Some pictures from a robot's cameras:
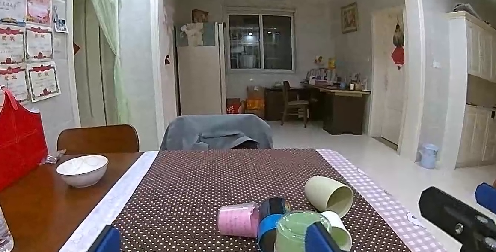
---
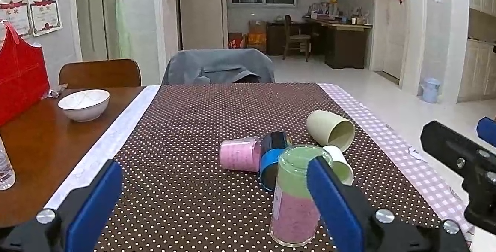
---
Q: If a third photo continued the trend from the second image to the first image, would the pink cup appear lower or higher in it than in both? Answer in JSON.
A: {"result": "lower"}
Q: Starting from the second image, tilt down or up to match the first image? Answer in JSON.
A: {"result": "up"}
